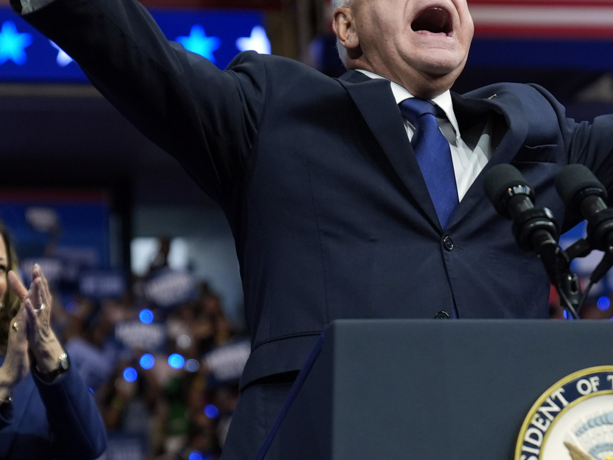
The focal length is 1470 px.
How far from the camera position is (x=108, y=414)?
7.22 m

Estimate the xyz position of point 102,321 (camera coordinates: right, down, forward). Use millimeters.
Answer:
(-1094, 488, 7952)

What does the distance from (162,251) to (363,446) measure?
27.7 ft

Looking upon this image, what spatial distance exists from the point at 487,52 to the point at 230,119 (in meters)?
6.32

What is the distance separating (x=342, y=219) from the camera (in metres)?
1.63

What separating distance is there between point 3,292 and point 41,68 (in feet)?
20.0

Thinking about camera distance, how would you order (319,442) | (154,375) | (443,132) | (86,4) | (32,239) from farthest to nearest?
(32,239), (154,375), (443,132), (86,4), (319,442)

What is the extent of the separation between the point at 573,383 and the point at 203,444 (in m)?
6.21

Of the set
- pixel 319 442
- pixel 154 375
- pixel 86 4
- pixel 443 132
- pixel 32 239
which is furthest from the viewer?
pixel 32 239

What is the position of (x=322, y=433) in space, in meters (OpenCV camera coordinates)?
(0.01, 0.16, 1.15)

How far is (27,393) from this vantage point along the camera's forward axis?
2519mm

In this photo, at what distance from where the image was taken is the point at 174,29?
8538 millimetres

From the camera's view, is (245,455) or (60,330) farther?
(60,330)

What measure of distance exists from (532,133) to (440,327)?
63 centimetres

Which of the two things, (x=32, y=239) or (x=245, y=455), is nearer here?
(x=245, y=455)

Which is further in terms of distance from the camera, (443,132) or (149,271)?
(149,271)

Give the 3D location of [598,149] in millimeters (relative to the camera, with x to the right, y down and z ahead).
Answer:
(382, -105, 1900)

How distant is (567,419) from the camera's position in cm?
113

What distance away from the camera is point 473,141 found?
1816 millimetres

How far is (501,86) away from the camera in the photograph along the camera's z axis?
190 centimetres

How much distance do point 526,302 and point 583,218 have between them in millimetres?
263

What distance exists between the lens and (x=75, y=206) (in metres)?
10.3

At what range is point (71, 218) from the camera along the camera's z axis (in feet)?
33.8
